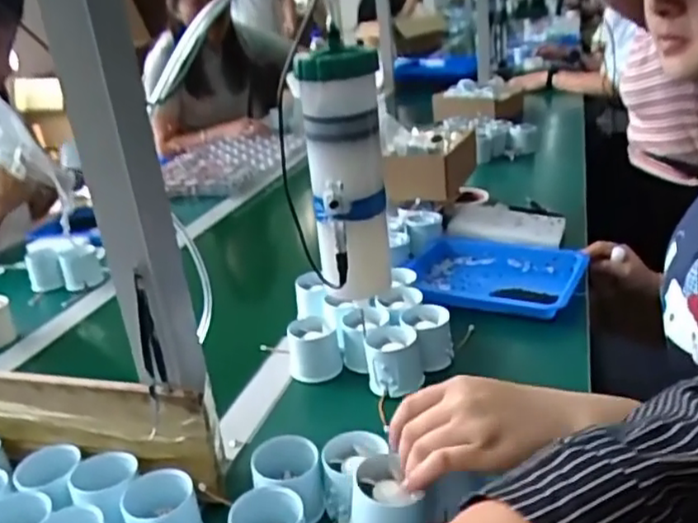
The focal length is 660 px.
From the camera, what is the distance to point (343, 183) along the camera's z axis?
0.474m

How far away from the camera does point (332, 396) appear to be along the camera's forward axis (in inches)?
27.87

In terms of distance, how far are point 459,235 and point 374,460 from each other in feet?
1.882

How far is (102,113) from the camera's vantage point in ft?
1.446

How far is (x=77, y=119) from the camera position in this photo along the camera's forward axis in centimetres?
45.9

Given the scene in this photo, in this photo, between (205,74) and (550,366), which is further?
(205,74)

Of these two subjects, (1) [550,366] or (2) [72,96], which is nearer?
(2) [72,96]

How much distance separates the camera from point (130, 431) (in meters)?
0.537

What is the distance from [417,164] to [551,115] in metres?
1.407

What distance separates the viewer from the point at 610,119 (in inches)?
88.45

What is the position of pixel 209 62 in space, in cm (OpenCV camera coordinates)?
(-42.9, -61.1, 203.1)

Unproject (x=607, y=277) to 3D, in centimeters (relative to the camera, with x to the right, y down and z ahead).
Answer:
(37.0, 2.3, 94.7)

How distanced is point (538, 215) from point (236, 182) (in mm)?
662

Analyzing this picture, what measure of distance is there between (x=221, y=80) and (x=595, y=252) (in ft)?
5.254

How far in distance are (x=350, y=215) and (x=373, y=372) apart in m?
0.224

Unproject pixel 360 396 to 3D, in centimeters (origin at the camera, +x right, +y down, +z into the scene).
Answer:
(1.2, 14.6, 71.5)

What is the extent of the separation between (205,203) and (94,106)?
39.15 inches

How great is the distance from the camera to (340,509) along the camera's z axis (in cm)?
50.4

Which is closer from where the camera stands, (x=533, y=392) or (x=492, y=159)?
(x=533, y=392)

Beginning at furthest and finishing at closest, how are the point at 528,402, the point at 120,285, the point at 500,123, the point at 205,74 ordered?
1. the point at 205,74
2. the point at 500,123
3. the point at 120,285
4. the point at 528,402

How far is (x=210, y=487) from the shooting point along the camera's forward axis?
1.729ft

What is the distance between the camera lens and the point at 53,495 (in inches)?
19.98

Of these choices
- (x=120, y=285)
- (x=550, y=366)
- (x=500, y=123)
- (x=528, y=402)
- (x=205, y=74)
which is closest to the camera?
(x=528, y=402)
